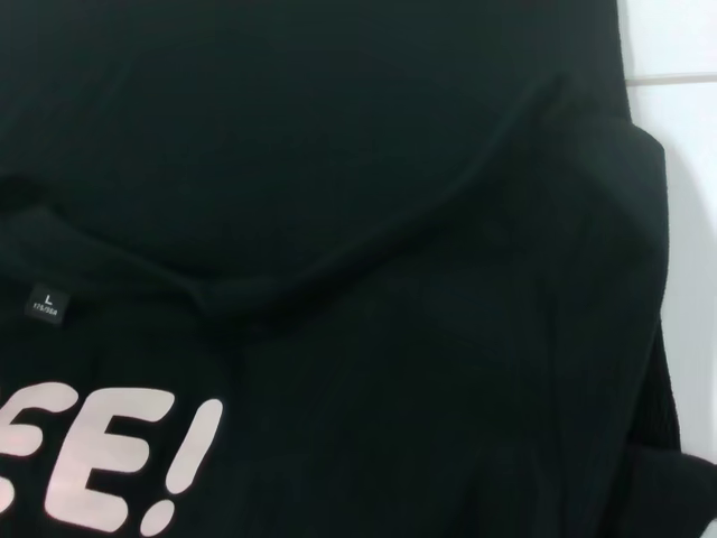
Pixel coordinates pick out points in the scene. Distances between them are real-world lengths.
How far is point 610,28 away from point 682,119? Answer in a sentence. The 3D distance between point 610,28 and point 682,119 comes to 5.8 centimeters.
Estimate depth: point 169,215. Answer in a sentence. From the viewpoint of this photo, point 169,215 is 30.9 centimeters away.
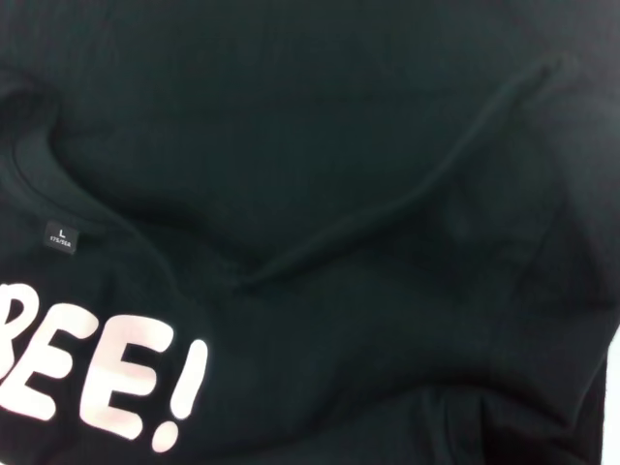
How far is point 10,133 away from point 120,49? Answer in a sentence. The 3D distance between point 10,133 and point 120,49 comes to 8.2 centimeters.
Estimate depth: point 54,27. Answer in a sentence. From the viewpoint of this photo, point 54,27 is 33.6 centimeters away.
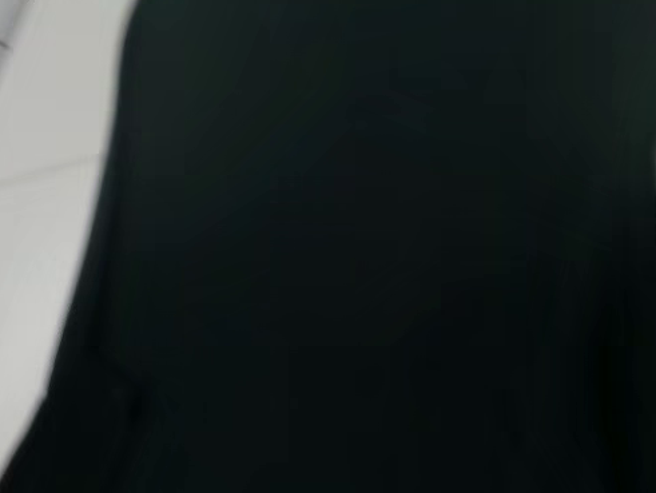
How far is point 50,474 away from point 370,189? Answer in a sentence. The 3D distance between point 50,474 and point 370,189 comes to 28.7 centimeters.
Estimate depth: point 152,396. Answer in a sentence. From the viewpoint of this photo, point 152,396 is 52.4 centimeters away.
